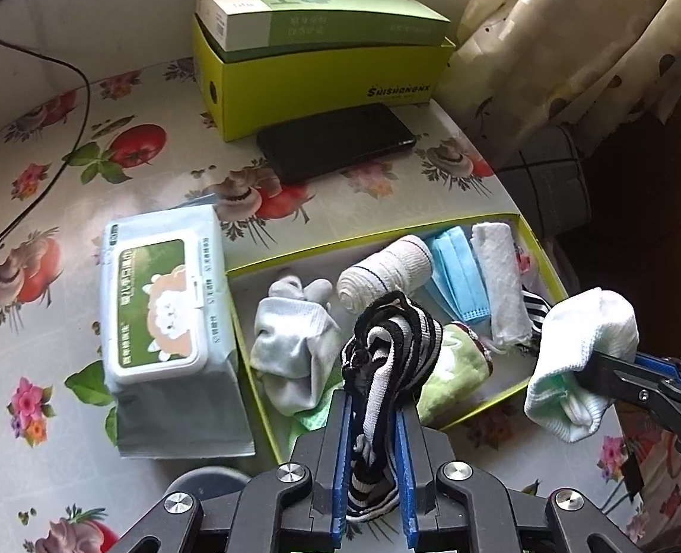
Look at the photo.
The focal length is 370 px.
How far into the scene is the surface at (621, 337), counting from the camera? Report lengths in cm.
Roughly 13.2 centimetres from the viewpoint.
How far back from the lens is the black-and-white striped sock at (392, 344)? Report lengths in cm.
Its depth is about 10.7 centimetres.
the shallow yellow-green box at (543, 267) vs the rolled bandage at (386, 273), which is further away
The shallow yellow-green box is more distant.
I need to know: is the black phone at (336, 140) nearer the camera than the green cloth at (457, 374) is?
No.
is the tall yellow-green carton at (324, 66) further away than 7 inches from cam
Yes.
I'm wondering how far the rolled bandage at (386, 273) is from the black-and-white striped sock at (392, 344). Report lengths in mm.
Just about 148 millimetres.
